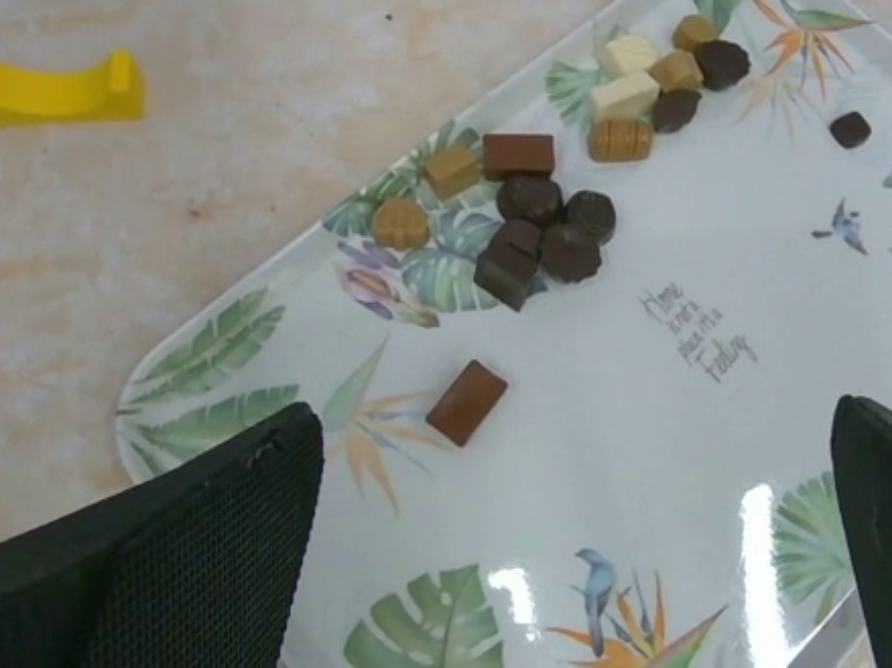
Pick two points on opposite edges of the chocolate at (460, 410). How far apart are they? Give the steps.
Actual size ≈ 3.4 cm
Edge pixels: (443, 433), (491, 373)
Size in pixels = √((491 - 443)² + (433 - 373)²) = 77 px
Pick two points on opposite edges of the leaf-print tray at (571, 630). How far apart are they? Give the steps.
Actual size ≈ 30.9 cm
Edge pixels: (439, 130), (854, 639)
Size in pixels = √((854 - 439)² + (639 - 130)²) = 657 px
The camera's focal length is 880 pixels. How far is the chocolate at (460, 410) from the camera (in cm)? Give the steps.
Distance = focal length · actual size / size in pixels = 880 · 3.4 / 77 = 38.9 cm
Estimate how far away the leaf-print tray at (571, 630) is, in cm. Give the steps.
Distance = focal length · actual size / size in pixels = 880 · 30.9 / 657 = 41.4 cm
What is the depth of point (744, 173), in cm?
47.0
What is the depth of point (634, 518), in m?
0.397
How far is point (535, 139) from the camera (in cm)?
44.1
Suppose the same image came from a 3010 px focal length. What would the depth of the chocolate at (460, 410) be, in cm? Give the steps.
Distance = focal length · actual size / size in pixels = 3010 · 3.4 / 77 = 132.9 cm
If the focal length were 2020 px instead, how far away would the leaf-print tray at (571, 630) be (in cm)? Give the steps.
Distance = focal length · actual size / size in pixels = 2020 · 30.9 / 657 = 95.0 cm
